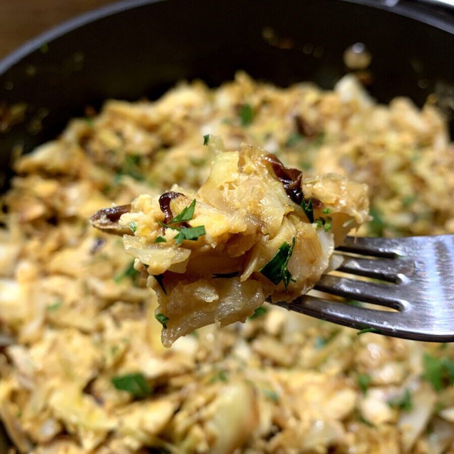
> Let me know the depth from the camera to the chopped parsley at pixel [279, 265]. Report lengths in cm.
14.8 cm
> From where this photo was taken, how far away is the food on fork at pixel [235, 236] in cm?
14.8 cm
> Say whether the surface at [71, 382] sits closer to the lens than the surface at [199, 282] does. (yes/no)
No
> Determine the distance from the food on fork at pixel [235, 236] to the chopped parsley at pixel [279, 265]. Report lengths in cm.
1.1 cm
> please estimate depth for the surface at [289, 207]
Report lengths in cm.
15.2 cm
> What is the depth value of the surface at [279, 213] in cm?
15.0 cm
